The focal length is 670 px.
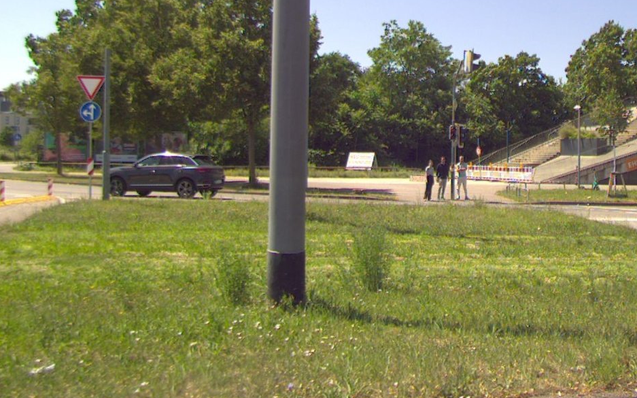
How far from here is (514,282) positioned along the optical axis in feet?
25.2

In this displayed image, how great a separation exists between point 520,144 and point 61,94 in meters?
43.7

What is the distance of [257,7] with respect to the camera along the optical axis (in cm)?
3293

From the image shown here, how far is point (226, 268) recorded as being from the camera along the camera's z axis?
7649mm

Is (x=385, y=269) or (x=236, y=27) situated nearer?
(x=385, y=269)

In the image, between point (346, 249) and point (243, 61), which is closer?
point (346, 249)

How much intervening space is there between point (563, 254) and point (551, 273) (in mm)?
1814

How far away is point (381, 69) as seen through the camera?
73.5m

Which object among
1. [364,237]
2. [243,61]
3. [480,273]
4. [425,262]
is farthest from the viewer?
[243,61]

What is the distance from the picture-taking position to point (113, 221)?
1317 centimetres

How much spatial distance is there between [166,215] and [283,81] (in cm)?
1965

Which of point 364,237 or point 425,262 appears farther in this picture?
point 364,237

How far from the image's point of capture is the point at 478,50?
78.8 ft

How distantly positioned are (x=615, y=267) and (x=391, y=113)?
60.5m

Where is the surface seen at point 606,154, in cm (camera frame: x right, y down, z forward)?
(2002, -290, 4422)

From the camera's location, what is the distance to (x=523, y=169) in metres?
44.5

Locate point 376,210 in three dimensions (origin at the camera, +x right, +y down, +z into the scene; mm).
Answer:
(1321, 259, 15209)

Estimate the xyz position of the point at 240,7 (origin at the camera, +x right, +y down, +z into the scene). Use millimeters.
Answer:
(-3690, -8877, 33033)

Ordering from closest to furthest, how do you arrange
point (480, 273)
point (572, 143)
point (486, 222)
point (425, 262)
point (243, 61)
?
point (425, 262) → point (480, 273) → point (486, 222) → point (243, 61) → point (572, 143)

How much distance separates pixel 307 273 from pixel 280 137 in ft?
190

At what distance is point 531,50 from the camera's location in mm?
72494

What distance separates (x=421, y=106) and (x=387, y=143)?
19.3 feet

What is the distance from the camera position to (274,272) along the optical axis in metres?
6.77
